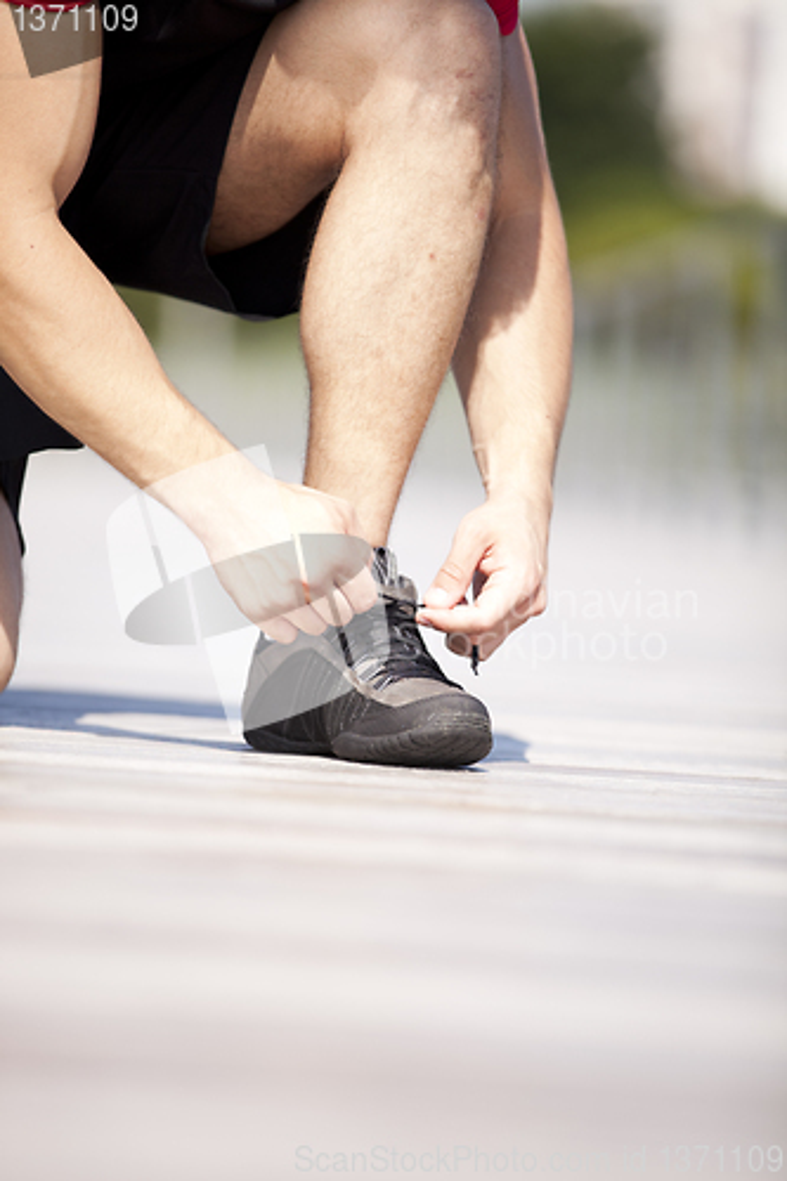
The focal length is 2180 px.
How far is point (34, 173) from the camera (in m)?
2.236
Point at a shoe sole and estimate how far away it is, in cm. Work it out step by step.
Pixel: (395, 747)
Edges: (251, 745), (490, 742)
Apparent size = √((490 - 251)² + (745 - 742)²) = 239 px
Physical size ≈ 24.9 cm
Depth = focal length × physical size / apparent size = 2180 × 24.9 / 239 = 227.1 cm
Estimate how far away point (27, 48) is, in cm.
221.4
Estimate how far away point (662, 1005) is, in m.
1.560
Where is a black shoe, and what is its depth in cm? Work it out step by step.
Pixel: (365, 690)
Edges: (249, 679), (485, 709)
Apparent size = √((485 - 249)² + (709 - 679)²) = 238 px
Physical size ≈ 25.6 cm
Depth = focal length × physical size / apparent size = 2180 × 25.6 / 238 = 234.5 cm
